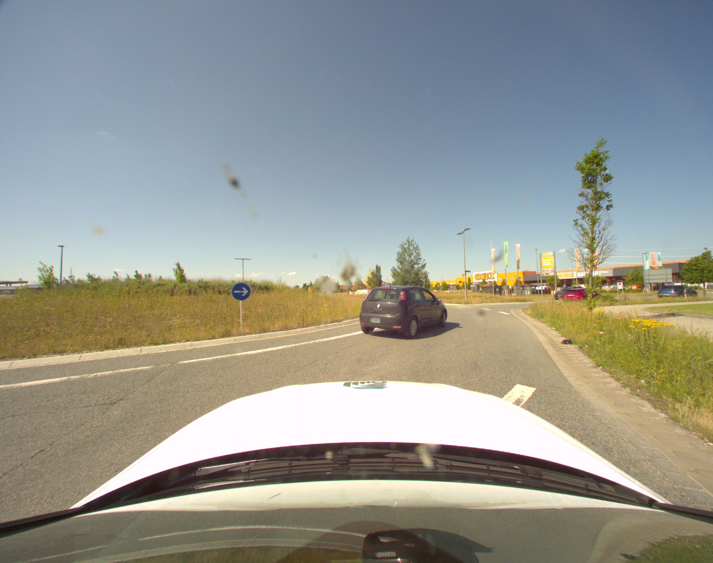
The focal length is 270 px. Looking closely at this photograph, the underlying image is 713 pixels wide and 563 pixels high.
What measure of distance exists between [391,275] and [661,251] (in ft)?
229

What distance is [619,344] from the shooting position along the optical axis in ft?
18.3

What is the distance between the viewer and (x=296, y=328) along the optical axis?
349 inches

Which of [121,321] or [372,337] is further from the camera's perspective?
[121,321]

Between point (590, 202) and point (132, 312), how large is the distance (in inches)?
652

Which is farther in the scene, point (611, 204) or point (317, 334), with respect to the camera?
point (611, 204)

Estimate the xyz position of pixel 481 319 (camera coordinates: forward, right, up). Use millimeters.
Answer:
(11476, 5171, -1664)

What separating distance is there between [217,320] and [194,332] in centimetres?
215

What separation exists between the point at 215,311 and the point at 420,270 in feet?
139

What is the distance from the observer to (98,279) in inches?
535

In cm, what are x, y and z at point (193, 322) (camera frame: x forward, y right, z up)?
(930, -585, -148)

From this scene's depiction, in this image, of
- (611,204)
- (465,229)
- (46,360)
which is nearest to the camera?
(46,360)

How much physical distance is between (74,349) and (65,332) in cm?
250

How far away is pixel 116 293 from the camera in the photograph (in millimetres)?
11879

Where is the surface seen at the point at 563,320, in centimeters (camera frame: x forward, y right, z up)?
(874, 662, -133)

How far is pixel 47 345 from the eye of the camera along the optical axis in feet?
20.8

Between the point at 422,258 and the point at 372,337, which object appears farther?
the point at 422,258

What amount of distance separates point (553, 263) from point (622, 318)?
4037cm

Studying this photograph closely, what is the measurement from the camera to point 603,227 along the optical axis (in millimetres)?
9105

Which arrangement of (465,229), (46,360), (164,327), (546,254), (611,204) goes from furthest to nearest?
(546,254) > (465,229) > (611,204) > (164,327) > (46,360)

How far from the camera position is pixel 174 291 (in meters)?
12.8

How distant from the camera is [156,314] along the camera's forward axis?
9422 mm

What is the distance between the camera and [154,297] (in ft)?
37.5
